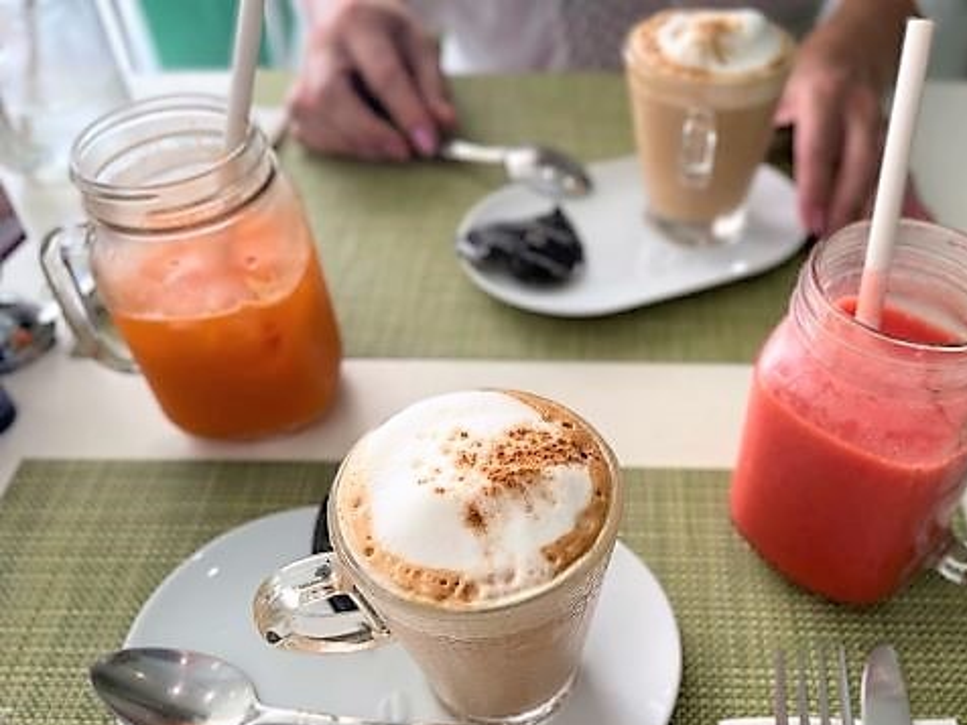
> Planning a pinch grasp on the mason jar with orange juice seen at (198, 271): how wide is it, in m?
Probably around 0.094 meters.
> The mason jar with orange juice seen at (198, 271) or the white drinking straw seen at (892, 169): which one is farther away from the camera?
Farther: the mason jar with orange juice
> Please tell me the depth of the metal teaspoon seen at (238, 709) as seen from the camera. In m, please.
0.501 meters from the camera.
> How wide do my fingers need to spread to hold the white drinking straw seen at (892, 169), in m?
About 0.008 meters, judging by the image.
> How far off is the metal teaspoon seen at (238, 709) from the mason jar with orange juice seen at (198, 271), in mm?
Estimated: 166 millimeters.
